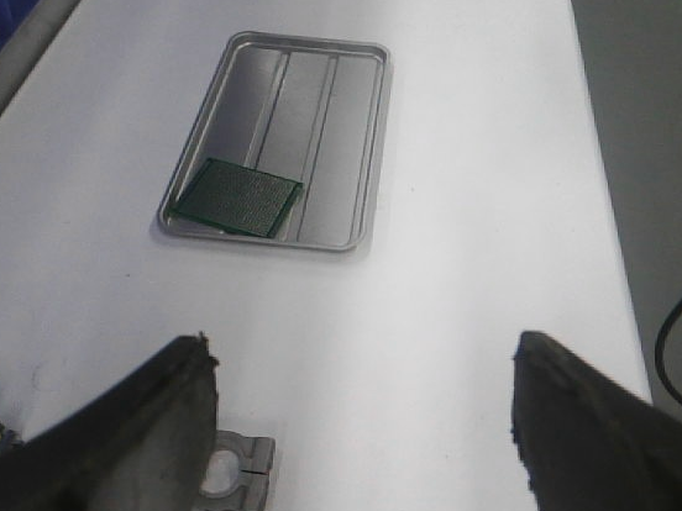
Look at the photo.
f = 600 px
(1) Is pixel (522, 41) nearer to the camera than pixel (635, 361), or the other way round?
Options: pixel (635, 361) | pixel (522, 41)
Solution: pixel (635, 361)
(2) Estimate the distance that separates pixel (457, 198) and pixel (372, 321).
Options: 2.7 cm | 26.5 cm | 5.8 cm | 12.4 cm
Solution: 12.4 cm
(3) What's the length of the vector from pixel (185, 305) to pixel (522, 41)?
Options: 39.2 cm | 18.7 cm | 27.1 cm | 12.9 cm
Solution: 39.2 cm
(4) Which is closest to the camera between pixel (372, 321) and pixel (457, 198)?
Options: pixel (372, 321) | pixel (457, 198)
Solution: pixel (372, 321)
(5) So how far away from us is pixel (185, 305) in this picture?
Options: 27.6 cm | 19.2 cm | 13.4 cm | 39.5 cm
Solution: 39.5 cm
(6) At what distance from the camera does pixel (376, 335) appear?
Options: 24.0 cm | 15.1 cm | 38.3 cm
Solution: 38.3 cm
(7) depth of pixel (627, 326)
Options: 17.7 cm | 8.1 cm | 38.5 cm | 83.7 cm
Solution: 38.5 cm
